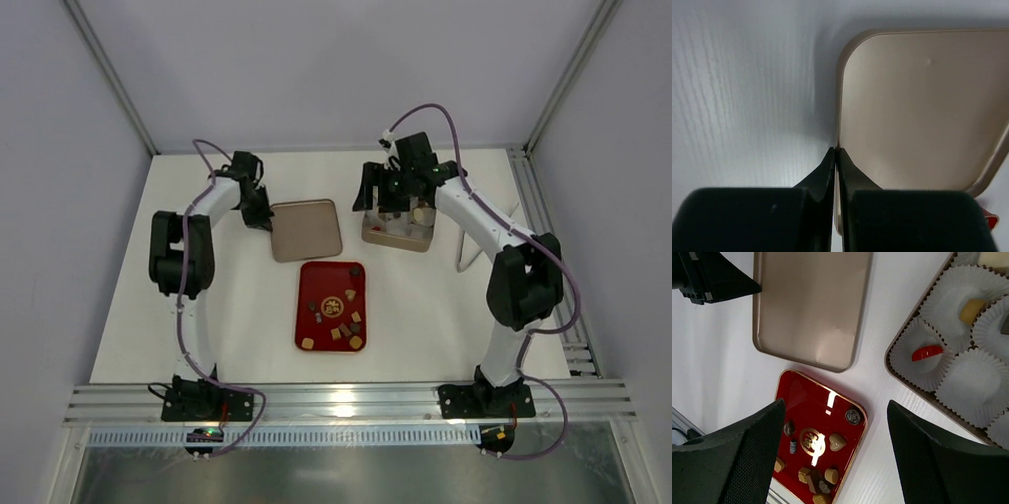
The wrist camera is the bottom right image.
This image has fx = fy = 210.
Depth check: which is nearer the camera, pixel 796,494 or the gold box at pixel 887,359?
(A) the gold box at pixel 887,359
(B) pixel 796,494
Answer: (A) the gold box at pixel 887,359
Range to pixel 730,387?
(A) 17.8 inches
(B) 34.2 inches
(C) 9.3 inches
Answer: (A) 17.8 inches
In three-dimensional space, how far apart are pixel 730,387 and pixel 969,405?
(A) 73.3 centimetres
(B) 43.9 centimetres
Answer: (B) 43.9 centimetres
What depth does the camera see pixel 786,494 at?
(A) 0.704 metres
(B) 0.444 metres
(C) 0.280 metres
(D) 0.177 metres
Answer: (B) 0.444 metres
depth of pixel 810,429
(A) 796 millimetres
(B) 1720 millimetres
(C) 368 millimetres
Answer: (C) 368 millimetres
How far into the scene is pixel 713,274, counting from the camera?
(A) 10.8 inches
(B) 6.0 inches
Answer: (A) 10.8 inches
